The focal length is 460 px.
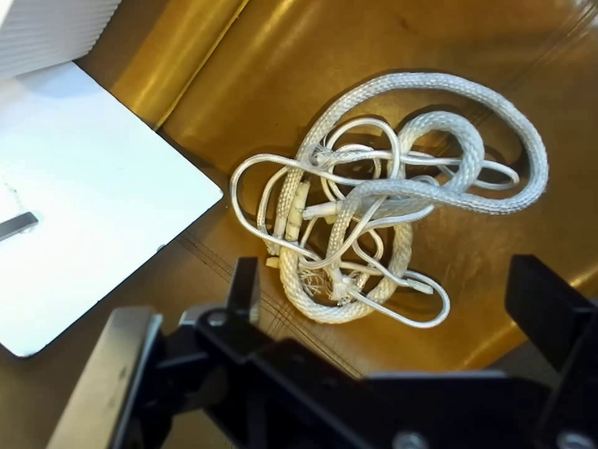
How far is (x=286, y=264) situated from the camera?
46.1 centimetres

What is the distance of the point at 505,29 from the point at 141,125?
32.3cm

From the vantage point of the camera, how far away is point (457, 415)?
85mm

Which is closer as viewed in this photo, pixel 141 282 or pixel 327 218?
pixel 141 282

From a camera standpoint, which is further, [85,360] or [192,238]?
[192,238]

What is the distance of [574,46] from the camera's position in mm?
390

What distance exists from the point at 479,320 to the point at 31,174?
431mm

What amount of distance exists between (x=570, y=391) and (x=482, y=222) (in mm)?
387

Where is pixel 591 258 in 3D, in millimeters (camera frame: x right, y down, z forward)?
(289, 34, 449)

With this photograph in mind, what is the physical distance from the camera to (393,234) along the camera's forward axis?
453mm

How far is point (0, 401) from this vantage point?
0.27 metres

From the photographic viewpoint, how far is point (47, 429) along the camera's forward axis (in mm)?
282

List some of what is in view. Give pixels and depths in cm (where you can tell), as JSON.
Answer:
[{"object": "white rope", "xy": [385, 189]}, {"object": "white panel", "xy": [61, 200], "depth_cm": 31.7}]

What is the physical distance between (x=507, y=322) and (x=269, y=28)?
1.229 feet

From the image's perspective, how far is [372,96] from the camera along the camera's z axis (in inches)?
15.91

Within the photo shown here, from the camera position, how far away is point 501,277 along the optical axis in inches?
18.21

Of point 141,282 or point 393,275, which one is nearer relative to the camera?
point 141,282

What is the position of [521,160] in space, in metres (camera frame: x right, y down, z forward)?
(0.206, -0.059, 0.421)
